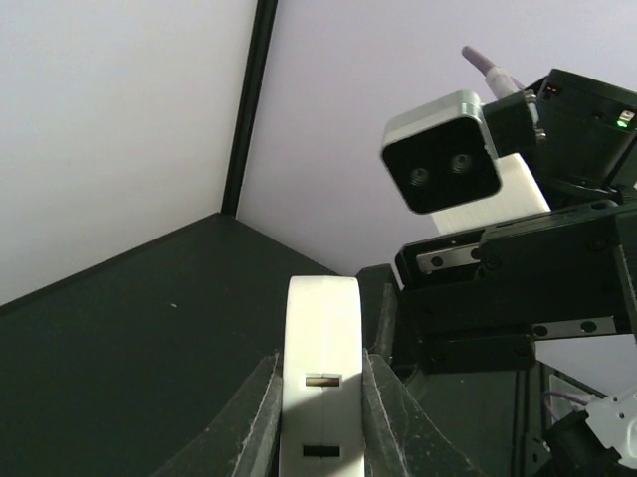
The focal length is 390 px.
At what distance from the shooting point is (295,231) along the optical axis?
2.967 ft

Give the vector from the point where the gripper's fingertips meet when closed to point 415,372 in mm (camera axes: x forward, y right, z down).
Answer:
(97, 47, 32)

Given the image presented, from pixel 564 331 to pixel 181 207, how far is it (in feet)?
2.530

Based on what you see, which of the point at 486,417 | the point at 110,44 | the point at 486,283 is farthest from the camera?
the point at 486,417

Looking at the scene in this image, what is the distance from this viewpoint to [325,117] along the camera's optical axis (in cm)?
78.8

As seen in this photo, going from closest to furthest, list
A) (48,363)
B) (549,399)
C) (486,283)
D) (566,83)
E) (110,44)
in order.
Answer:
1. (486,283)
2. (566,83)
3. (48,363)
4. (110,44)
5. (549,399)

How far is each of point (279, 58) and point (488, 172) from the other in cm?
73.7

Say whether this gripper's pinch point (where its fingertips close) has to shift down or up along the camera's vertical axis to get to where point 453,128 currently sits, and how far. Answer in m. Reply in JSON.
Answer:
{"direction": "up", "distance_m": 0.077}

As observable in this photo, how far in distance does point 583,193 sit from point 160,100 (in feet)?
2.103

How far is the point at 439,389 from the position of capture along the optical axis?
644 mm

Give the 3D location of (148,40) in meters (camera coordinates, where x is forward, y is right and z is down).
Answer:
(0.584, -0.257, -0.305)

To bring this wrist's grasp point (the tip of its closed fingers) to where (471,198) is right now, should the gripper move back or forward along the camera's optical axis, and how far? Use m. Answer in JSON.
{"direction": "forward", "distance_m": 0.076}

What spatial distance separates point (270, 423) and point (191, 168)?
0.800m

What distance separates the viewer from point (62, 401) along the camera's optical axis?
456 mm

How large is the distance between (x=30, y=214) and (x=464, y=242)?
58.7 centimetres

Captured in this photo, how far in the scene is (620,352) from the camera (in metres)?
0.730

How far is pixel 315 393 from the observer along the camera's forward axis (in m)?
0.079

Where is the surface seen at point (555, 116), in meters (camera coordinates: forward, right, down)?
(0.213, 0.130, -0.069)

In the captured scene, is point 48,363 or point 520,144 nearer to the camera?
point 520,144

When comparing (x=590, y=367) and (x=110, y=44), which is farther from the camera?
(x=590, y=367)

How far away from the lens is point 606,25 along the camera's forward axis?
554 mm

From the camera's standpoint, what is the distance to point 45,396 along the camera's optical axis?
45.7 cm

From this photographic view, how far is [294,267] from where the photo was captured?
820 mm

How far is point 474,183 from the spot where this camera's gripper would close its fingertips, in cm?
11.2

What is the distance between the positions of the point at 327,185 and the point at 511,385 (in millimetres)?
519

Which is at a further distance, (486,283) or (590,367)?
(590,367)

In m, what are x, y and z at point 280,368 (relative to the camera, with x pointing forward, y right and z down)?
(0.087, -0.009, 0.028)
